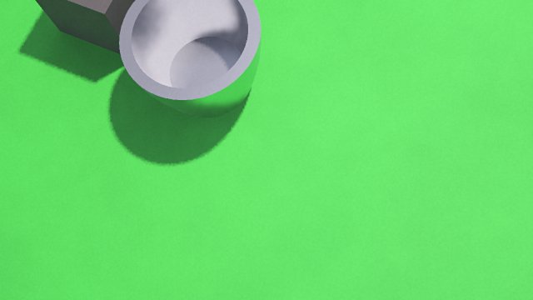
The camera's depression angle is 69°.
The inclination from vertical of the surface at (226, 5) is 10°.
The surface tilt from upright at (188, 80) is 90°.
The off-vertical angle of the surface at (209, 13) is 13°.
